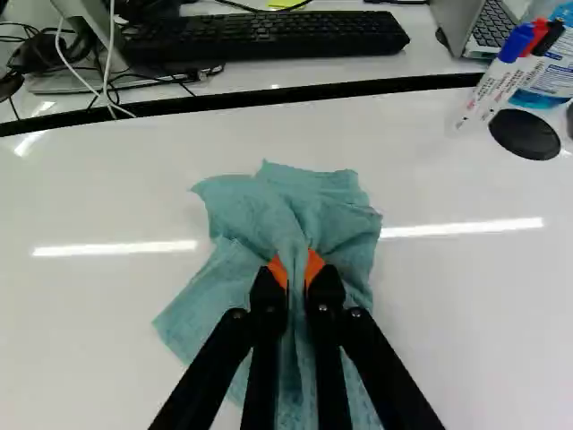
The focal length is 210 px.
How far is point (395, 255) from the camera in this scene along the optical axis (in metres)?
0.209

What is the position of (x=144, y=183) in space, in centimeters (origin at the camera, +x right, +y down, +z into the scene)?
(-18.1, -4.9, 25.6)

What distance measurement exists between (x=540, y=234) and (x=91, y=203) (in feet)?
1.622

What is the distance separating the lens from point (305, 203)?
0.645ft

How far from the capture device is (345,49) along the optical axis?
0.329 m

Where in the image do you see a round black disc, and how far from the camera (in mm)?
(525, 134), 262 mm

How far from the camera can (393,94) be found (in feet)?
1.006

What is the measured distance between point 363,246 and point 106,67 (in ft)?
1.370

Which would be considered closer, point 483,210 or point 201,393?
point 201,393

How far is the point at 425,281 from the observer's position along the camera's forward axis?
7.82 inches

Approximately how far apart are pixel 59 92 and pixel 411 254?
0.578 meters

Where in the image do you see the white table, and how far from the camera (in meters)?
[466, 313], 0.186 meters

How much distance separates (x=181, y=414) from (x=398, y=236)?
0.694 ft

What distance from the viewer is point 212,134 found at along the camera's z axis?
0.932 ft

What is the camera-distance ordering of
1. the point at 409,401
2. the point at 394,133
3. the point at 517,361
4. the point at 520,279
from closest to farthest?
the point at 409,401
the point at 517,361
the point at 520,279
the point at 394,133

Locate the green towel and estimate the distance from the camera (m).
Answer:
[345, 210], 0.201 m

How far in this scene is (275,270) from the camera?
0.138 metres

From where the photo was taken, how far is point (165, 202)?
243 mm

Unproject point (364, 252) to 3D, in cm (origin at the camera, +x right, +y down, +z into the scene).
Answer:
(6.3, 2.5, 19.0)

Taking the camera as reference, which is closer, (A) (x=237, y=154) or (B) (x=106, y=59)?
(A) (x=237, y=154)
